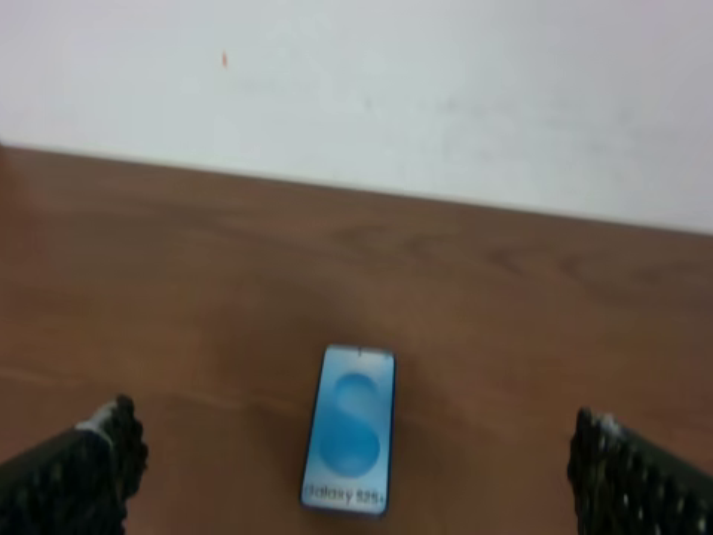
Q1. which one closer to camera, the spot at column 28, row 259 or the spot at column 697, row 448? Use a full sentence.
A1. Between the spot at column 28, row 259 and the spot at column 697, row 448, the lens is nearest to the spot at column 697, row 448.

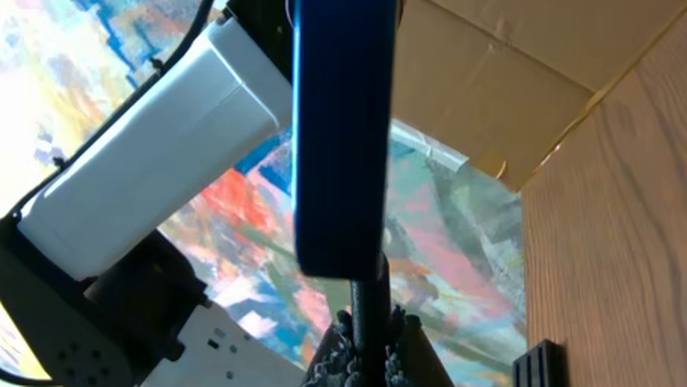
Q2. which one closer to camera, the spot at column 651, row 186 or the spot at column 12, row 212? Use a full sentence.
A2. Between the spot at column 651, row 186 and the spot at column 12, row 212, the lens is nearest to the spot at column 12, row 212.

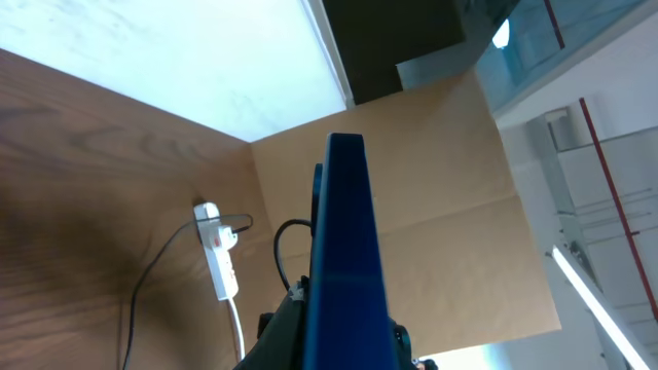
Q3. which one closer to camera, the spot at column 636, row 220 or the spot at column 306, row 59? Use a full sentence.
A3. Between the spot at column 636, row 220 and the spot at column 306, row 59, the lens is nearest to the spot at column 306, row 59.

